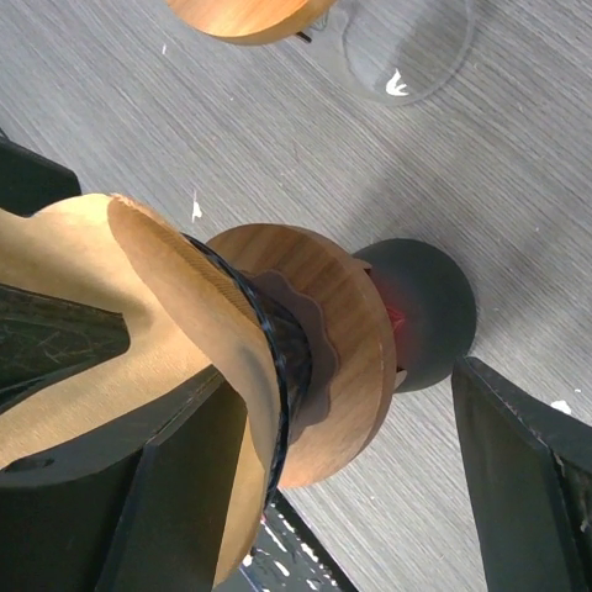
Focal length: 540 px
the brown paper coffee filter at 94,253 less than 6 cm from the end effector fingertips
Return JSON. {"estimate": false}
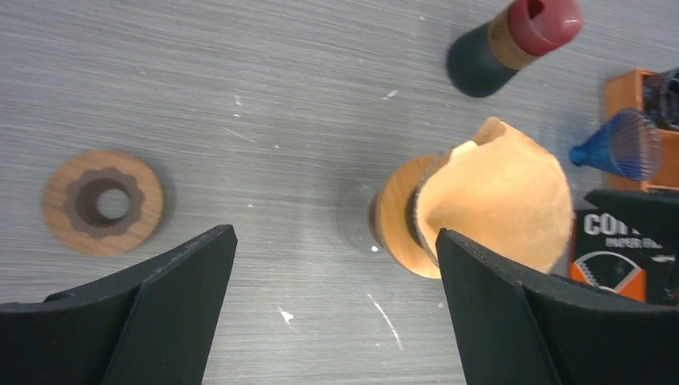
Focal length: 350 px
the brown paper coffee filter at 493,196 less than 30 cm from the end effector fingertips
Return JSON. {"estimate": true}
